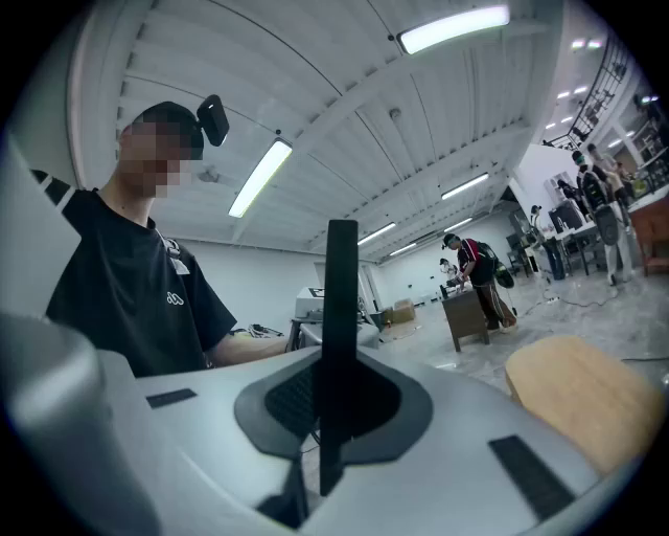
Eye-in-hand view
Operator: Tell me the distance between the camera and pixel [342, 350]. Answer in feet. Just the number.
Robot: 0.3
Operator: Which would the camera see as farther away: pixel [278, 130] or pixel [313, 244]?
Robot: pixel [313, 244]
Operator: Please compute the straight-line distance between pixel [342, 350] and pixel [316, 138]. Answer in feet. Just the number.
Robot: 6.0
Operator: What depth does the camera see pixel [354, 132] at? Answer in feet. Just the number.
Robot: 4.9
Operator: How far does pixel [316, 138] lie from the point of view of this shot? Answer in feet. Just the number.
Robot: 4.3
Operator: Guess how far pixel [396, 221] is from the lens. Answer in feet. Just the number.
Robot: 13.8
